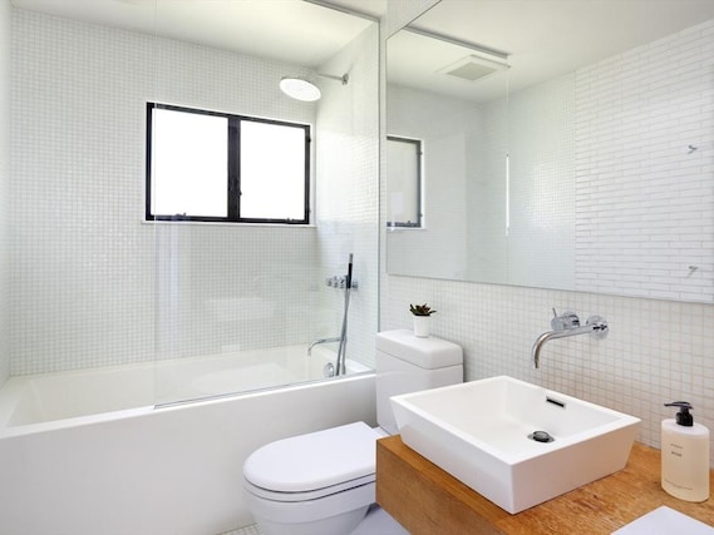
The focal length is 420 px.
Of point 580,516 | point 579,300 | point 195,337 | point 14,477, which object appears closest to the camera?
point 580,516

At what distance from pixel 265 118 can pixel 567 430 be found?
2220 millimetres

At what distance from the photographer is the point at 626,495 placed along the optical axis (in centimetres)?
87

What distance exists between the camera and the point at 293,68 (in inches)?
101

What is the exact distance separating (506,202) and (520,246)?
0.19m

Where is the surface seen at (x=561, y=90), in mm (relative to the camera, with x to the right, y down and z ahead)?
(670, -579, 1366)

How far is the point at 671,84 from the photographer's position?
3.50 ft

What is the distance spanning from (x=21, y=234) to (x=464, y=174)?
245 centimetres

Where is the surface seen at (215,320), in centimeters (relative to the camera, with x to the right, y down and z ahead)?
(-80, 30, 244)

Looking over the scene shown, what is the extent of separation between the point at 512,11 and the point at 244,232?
1757 millimetres

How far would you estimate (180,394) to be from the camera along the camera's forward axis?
6.75 feet

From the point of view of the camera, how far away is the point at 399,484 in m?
1.06

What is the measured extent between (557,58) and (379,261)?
4.52ft

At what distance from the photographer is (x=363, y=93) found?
8.31 ft

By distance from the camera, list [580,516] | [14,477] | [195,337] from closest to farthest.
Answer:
[580,516], [14,477], [195,337]

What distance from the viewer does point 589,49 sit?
1279 mm

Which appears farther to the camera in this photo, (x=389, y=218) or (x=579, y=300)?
(x=389, y=218)

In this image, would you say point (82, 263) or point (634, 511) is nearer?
point (634, 511)

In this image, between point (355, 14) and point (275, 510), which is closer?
point (275, 510)

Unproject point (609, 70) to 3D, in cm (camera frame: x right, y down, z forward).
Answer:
(74, -58, 121)

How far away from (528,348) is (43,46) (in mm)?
3028

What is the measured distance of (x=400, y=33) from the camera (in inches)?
86.5

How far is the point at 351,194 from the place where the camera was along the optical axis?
2.58m
